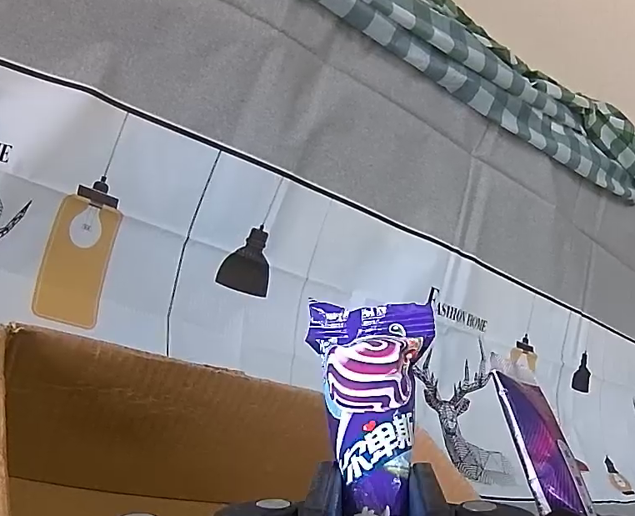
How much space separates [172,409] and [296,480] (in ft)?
0.397

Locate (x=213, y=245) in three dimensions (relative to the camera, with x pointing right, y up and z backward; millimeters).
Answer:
(-99, 13, -589)

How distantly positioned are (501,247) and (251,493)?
0.529 metres

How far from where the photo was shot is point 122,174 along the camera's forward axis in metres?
0.531

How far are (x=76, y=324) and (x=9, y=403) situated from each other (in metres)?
0.221

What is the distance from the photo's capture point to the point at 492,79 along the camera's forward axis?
731 millimetres

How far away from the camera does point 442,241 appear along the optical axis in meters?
0.741

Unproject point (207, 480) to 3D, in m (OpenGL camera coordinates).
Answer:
(-0.072, -0.139, -0.371)

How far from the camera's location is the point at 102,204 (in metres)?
0.523

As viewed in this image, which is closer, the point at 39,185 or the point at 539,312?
the point at 39,185

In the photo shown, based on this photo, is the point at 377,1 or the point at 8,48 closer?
the point at 8,48

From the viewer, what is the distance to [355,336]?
0.163m

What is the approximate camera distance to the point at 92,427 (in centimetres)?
31.6

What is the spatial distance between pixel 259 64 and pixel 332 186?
151mm

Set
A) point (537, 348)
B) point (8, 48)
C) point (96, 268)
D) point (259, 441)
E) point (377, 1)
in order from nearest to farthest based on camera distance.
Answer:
1. point (259, 441)
2. point (8, 48)
3. point (96, 268)
4. point (377, 1)
5. point (537, 348)

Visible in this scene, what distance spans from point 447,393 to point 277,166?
1.144ft

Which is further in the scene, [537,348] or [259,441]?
[537,348]

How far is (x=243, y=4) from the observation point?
551 mm

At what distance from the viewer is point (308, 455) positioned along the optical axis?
0.400m

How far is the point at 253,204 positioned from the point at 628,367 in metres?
0.805

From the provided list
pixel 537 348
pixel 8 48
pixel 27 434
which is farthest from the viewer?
pixel 537 348

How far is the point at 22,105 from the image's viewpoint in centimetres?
47.0

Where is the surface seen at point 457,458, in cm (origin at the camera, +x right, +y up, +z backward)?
(16.0, -23.0, -67.5)
